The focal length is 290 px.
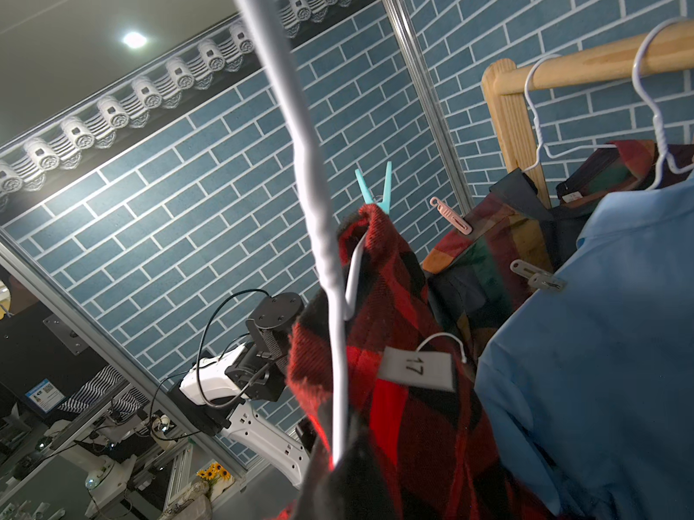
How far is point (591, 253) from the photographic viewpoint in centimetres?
28.0

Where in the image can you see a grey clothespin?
(538, 276)

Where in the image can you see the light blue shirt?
(636, 337)

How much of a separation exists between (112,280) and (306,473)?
2.540ft

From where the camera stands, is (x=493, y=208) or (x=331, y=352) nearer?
(x=331, y=352)

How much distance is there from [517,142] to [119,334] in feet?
2.939

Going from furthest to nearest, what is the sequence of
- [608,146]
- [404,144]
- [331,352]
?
[404,144] → [608,146] → [331,352]

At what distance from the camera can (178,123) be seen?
0.625 metres

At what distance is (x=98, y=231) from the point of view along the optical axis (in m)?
0.611

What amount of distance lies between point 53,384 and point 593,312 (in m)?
1.070

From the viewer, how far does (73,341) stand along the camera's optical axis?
28.10 inches

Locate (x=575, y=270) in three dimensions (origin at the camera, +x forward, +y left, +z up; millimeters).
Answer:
(286, -215, -9)

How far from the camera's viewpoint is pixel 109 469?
1.039 m

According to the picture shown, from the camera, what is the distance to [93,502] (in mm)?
1015

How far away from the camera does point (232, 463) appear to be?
2.678ft

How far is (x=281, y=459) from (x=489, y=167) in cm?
82.4

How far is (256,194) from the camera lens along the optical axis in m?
0.719

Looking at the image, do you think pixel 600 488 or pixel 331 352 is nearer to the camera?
pixel 331 352

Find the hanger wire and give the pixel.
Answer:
(339, 361)

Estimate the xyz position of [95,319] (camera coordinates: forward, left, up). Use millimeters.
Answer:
(644, 581, -129)
